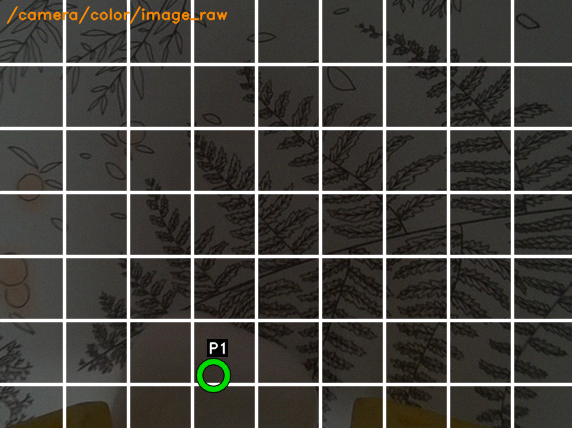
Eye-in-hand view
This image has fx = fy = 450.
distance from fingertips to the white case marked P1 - 1.0 cm.
